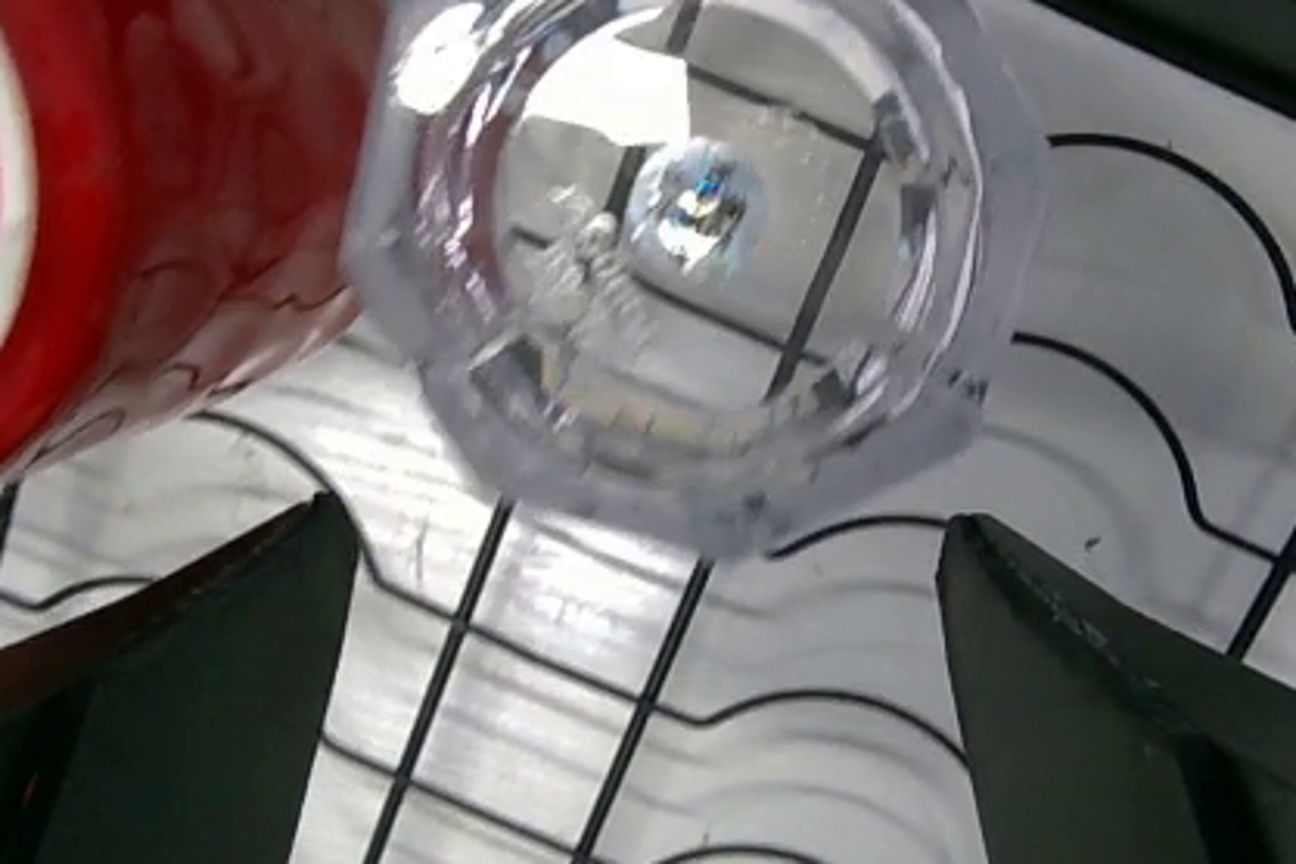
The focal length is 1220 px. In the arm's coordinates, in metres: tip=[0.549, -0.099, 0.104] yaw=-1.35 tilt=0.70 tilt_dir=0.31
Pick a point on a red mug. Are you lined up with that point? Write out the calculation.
Red mug: at (35, 79)
Spot straight below the gripper: (689, 425)
Offset right in the picture ≈ -0.058 m
Offset up in the picture ≈ 0.053 m
Picture right, in the arm's axes = (cos(yaw), sin(yaw)) = (cos(-1.35), sin(-1.35)) = (0.219, -0.976)
Picture up, in the arm's axes = (-sin(yaw), cos(yaw)) = (0.976, 0.219)
Move = offset right · picture right + offset up · picture up = -0.058 · (0.219, -0.976) + 0.053 · (0.976, 0.219) = (0.039, 0.068) m
New position = tip + move = (0.549, -0.099) + (0.039, 0.068) = (0.588, -0.031) m
Length of the move = √(0.039² + 0.068²) = 0.078 m
Lined up (within 0.02 m)? 0.078 ≥ 0.02, so no
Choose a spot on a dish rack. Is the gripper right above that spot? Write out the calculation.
Dish rack: at (638, 862)
Spot straight below the gripper: (689, 425)
Offset right in the picture ≈ -0.010 m
Offset up in the picture ≈ -0.087 m
Picture right, in the arm's axes = (cos(yaw), sin(yaw)) = (cos(-1.35), sin(-1.35)) = (0.219, -0.976)
Picture up, in the arm's axes = (-sin(yaw), cos(yaw)) = (0.976, 0.219)
Move = offset right · picture right + offset up · picture up = -0.010 · (0.219, -0.976) + (-0.087) · (0.976, 0.219) = (-0.087, -0.009) m
New position = tip + move = (0.549, -0.099) + (-0.087, -0.009) = (0.462, -0.108) m
Length of the move = √((-0.087)² + (-0.009)²) = 0.087 m
Lined up (within 0.02 m)? 0.087 ≥ 0.02, so no
